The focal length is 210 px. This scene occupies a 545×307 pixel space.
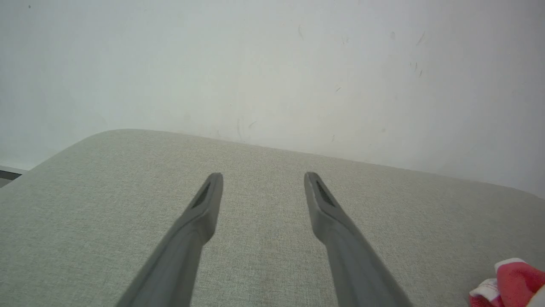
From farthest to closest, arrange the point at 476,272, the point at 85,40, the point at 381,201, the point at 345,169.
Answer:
1. the point at 85,40
2. the point at 345,169
3. the point at 381,201
4. the point at 476,272

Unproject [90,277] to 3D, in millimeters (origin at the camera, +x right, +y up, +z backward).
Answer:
(-160, -115, -178)

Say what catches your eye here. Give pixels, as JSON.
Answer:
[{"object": "red garment", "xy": [515, 273]}]

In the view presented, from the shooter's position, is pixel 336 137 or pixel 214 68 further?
pixel 336 137

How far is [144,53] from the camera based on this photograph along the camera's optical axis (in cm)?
50.4

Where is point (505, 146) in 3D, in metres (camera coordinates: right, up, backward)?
(0.663, 0.005, -0.560)

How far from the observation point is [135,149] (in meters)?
0.376

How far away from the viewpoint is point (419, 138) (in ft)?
1.862

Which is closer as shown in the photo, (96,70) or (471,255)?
(471,255)

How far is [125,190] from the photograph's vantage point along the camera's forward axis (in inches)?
10.76

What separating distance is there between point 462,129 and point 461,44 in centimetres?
22.5

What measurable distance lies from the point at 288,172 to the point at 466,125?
53.6 centimetres

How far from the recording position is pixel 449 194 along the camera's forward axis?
36.2 centimetres

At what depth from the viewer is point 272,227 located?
0.799 feet

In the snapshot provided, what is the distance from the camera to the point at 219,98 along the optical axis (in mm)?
549

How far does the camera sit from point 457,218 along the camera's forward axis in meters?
0.302

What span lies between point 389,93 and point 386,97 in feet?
0.043

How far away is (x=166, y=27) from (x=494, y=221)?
72.4cm
